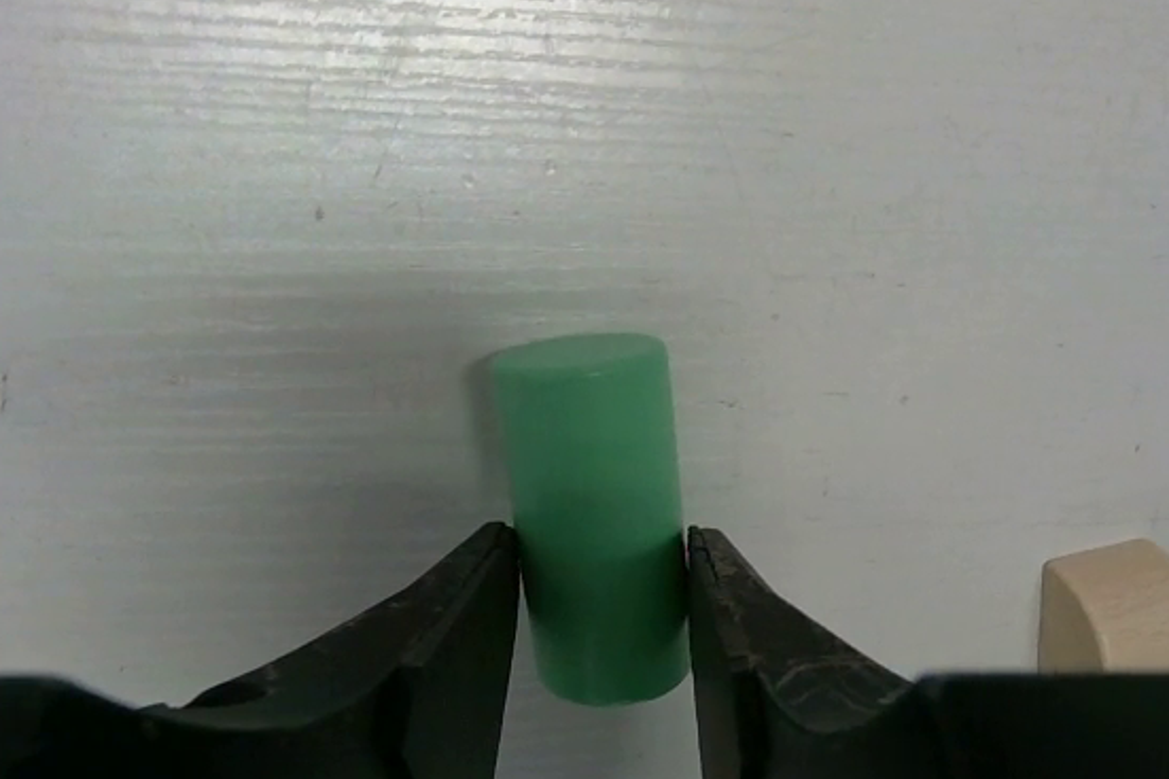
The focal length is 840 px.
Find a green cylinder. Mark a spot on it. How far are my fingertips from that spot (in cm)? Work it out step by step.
Where the fingertips would meet: pixel (601, 545), depth ≈ 14.9 cm
Green cylinder: pixel (584, 402), depth ≈ 12.9 cm
Forward = object depth − fingertip depth = 12.9 − 14.9 = -2.0 cm
Right of the fingertips ≈ -0.2 cm
Down from the fingertips ≈ -2.4 cm
Distance = √(forward² + right² + down²) = √((-2.0)² + (-0.2)² + (-2.4)²) = 3.1 cm
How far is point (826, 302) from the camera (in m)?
0.163
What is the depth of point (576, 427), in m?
0.130
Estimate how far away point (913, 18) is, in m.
0.151
